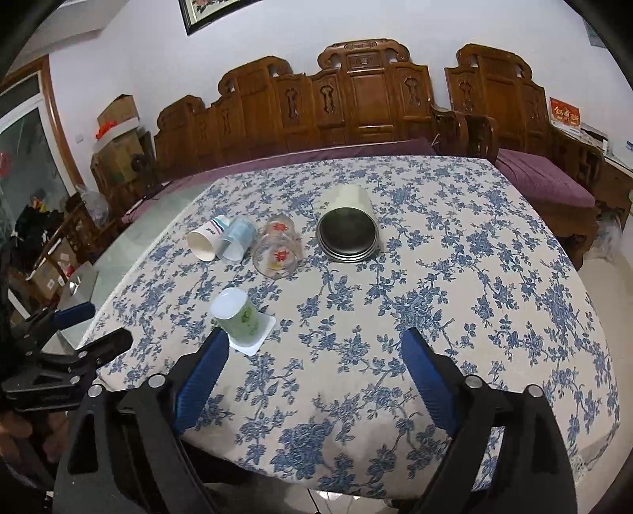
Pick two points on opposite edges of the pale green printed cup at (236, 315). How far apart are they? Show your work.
Real size ≈ 7.4 cm
Edge pixels: (220, 292), (254, 342)
Size in the image = √((254 - 220)² + (342 - 292)²) = 60 px
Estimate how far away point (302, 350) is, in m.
0.272
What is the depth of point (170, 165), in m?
1.656
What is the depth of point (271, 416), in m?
0.215
